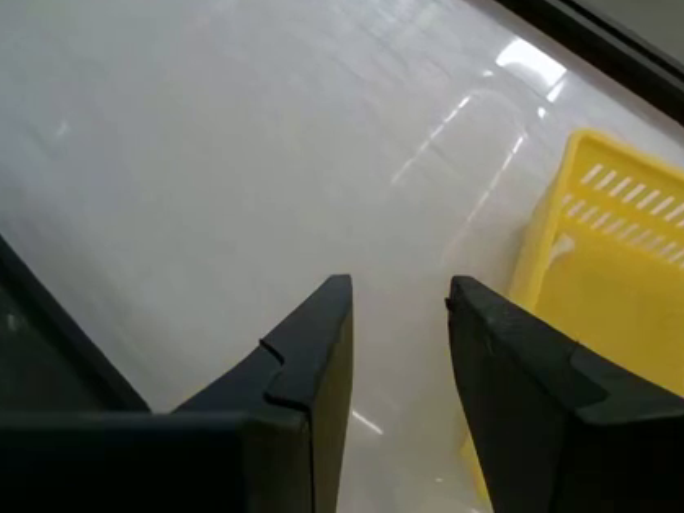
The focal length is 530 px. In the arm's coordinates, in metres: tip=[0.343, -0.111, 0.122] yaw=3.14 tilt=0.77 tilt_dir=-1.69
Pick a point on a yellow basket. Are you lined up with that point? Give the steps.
Yellow basket: pixel (660, 285)
Spot straight below the gripper: (353, 375)
Offset right in the image ≈ 0.154 m
Offset up in the image ≈ 0.045 m
Image right, in the arm's axes = (cos(yaw), sin(yaw)) = (cos(3.14), sin(3.14)) = (-1.000, 0.002)
Image up, in the arm's axes = (-sin(yaw), cos(yaw)) = (-0.002, -1.000)
Move = offset right × image right + offset up × image up = 0.154 × (-1.000, 0.002) + 0.045 × (-0.002, -1.000) = (-0.154, -0.045) m
New position = tip + move = (0.343, -0.111) + (-0.154, -0.045) = (0.189, -0.156) m
Distance to move = √((-0.154)² + (-0.045)²) = 0.160 m
Lined up (within 0.02 m)? 0.160 ≥ 0.02, so no
